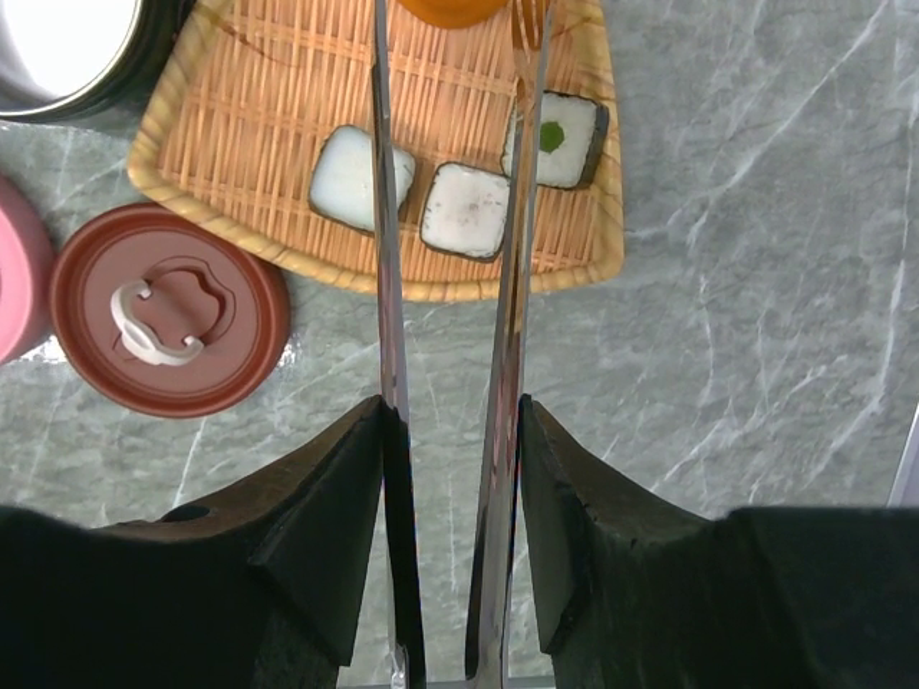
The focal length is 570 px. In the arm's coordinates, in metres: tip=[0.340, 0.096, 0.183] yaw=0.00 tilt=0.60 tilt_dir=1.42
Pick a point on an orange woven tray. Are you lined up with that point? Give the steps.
Orange woven tray: pixel (230, 115)
Where the gripper would land if lowered straight down: (432, 298)
Offset right in the picture ≈ -0.092 m
Offset up in the picture ≈ 0.088 m
Picture right, in the arm's axes = (cos(yaw), sin(yaw)) = (cos(0.00), sin(0.00)) = (1.000, 0.000)
Picture up, in the arm's axes = (-sin(yaw), cos(yaw)) = (0.000, 1.000)
Move = offset right · picture right + offset up · picture up = -0.092 · (1.000, 0.000) + 0.088 · (0.000, 1.000) = (-0.092, 0.088) m
Target = tip + move = (0.340, 0.096) + (-0.092, 0.088) = (0.248, 0.184) m
Length of the move = √((-0.092)² + 0.088²) = 0.127 m
Lined up (within 0.02 m)? 0.127 ≥ 0.02, so no
